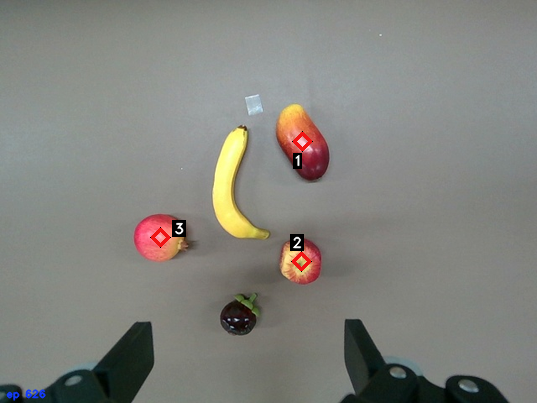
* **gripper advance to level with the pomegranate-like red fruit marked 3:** 0.34 m.
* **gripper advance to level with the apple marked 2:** 0.34 m.
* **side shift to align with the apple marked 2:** 0.06 m right.
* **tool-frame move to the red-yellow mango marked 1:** 0.06 m right, 0.13 m up, 0.33 m forward.
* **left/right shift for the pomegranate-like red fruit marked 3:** 0.16 m left.
